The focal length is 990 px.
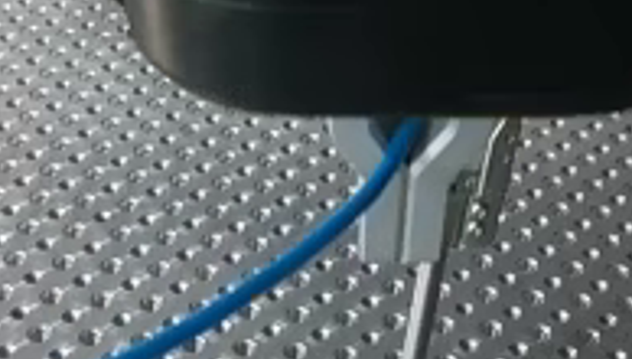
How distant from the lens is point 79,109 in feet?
1.65

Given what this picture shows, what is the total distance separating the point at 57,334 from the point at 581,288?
0.719 ft

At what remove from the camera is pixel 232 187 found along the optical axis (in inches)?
18.21

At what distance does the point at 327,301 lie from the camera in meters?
0.41

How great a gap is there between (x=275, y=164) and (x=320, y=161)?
0.075 feet

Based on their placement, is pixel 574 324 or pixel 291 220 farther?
pixel 291 220

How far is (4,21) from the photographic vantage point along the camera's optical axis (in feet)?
1.85

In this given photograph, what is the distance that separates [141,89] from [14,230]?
0.393 feet

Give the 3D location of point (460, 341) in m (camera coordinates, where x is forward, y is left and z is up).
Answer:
(0.398, -0.059, -0.065)

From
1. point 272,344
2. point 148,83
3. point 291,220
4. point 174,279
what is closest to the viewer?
point 272,344

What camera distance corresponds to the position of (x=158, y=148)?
482mm

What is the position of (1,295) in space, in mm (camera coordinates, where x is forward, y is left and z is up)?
(406, 128, -47)

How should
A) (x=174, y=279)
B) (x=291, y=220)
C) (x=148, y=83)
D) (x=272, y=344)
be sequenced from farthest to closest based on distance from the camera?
(x=148, y=83) → (x=291, y=220) → (x=174, y=279) → (x=272, y=344)

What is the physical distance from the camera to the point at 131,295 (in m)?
0.41

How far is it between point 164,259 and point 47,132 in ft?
0.36

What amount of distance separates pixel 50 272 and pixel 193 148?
0.10m

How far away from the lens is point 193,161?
476 mm

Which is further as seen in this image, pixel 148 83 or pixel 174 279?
pixel 148 83

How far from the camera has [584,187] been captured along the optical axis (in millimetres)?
479

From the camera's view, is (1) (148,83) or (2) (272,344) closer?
(2) (272,344)

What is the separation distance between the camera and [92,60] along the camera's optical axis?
0.54m

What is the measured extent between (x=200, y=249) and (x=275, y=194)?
0.05 meters

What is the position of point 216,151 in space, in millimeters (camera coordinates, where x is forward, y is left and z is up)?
(483, 49, 14)
